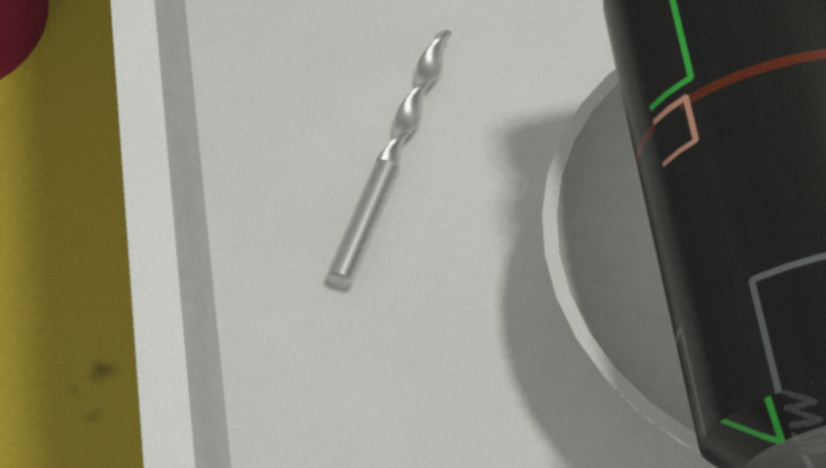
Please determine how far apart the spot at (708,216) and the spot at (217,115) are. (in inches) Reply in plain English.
As the crow flies, the spot at (708,216) to the spot at (217,115) is 5.9 inches.
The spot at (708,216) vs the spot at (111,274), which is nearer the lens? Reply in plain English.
Between the spot at (111,274) and the spot at (708,216), the nearer to the camera turns out to be the spot at (708,216).
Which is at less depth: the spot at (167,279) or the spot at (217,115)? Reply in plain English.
Depth-wise, of the spot at (167,279) and the spot at (217,115), the nearer is the spot at (167,279).
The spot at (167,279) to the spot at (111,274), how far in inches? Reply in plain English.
The actual distance between the spot at (167,279) and the spot at (111,274) is close to 5.6 inches.
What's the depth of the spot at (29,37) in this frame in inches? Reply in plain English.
The z-distance from the camera to the spot at (29,37) is 16.5 inches.
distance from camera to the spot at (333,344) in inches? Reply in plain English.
The spot at (333,344) lies at roughly 15.0 inches from the camera.
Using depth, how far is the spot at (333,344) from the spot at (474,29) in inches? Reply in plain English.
Straight-line distance, the spot at (333,344) to the spot at (474,29): 3.7 inches.
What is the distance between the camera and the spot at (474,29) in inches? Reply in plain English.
The distance from the camera to the spot at (474,29) comes out to 16.8 inches.
